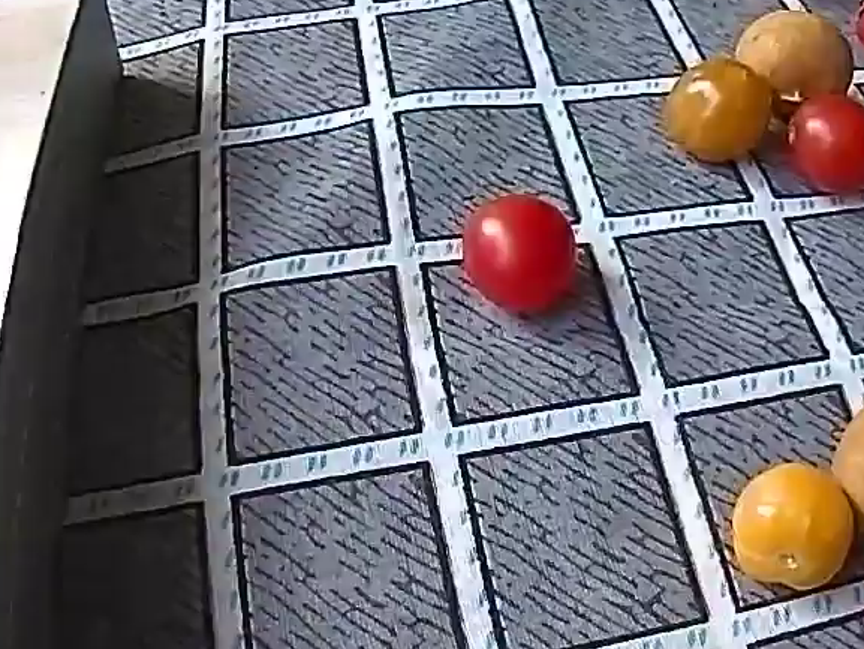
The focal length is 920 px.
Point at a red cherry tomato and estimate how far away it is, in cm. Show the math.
Location: (514, 239)
Opposite edges: (518, 194), (518, 314)
Size in pixels = 314 - 194 = 120 px
Real size ≈ 2.2 cm
Depth = focal length · real size / size in pixels = 920 · 2.2 / 120 = 16.9 cm
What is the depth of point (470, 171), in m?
0.19
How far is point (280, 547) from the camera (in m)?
0.15
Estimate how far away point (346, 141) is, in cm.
19.4
